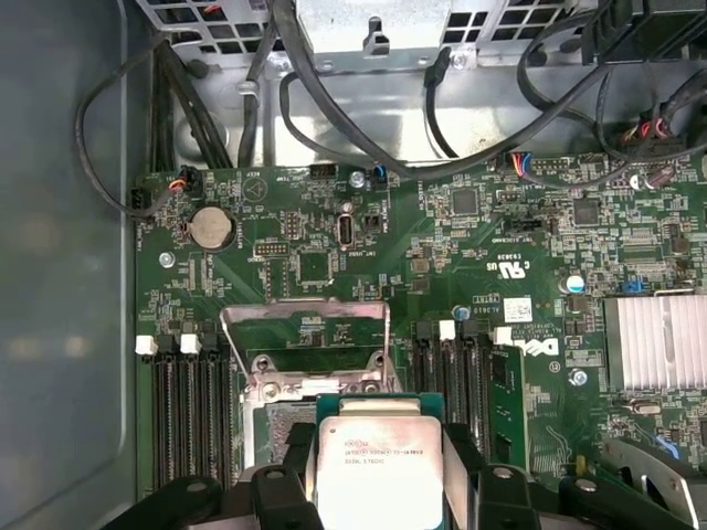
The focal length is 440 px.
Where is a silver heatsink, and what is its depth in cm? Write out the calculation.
Location: (657, 342)
Opposite edges: (656, 297), (657, 389)
Apparent size = √((657 - 656)² + (389 - 297)²) = 92 px
Physical size ≈ 4.1 cm
Distance = focal length × physical size / apparent size = 440 × 4.1 / 92 = 19.6 cm
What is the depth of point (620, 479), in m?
0.170
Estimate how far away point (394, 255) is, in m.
0.211
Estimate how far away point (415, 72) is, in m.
0.230
